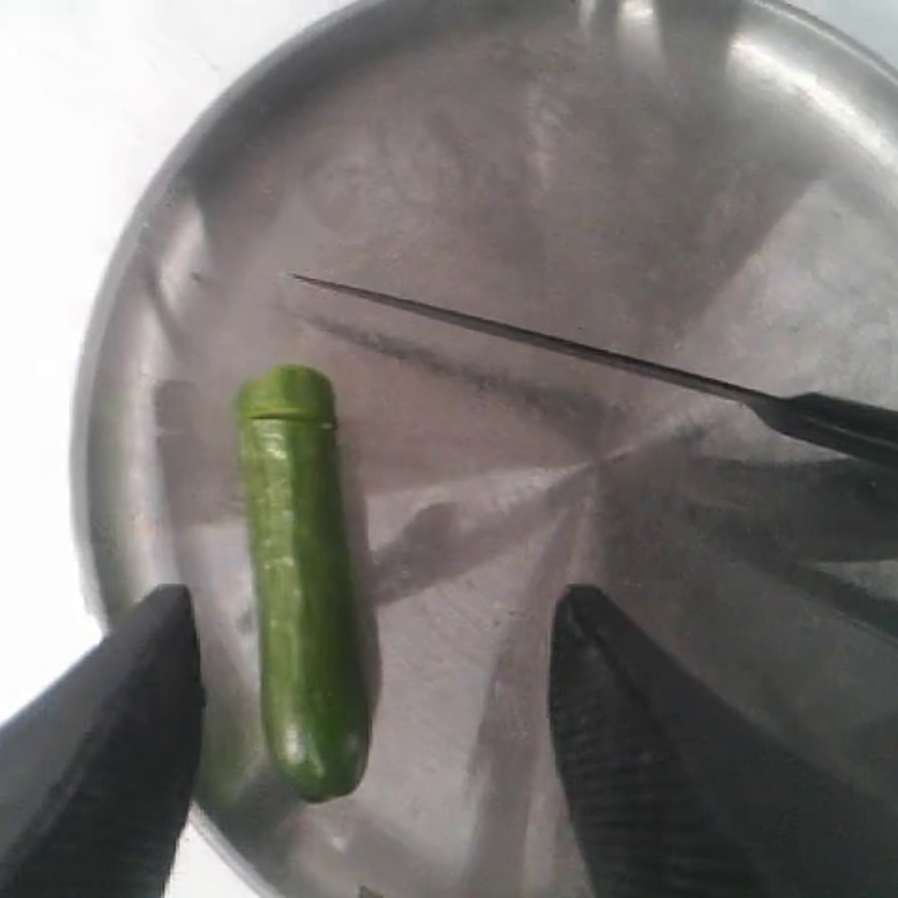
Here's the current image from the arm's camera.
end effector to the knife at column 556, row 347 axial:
14 centimeters.
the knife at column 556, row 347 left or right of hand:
Right.
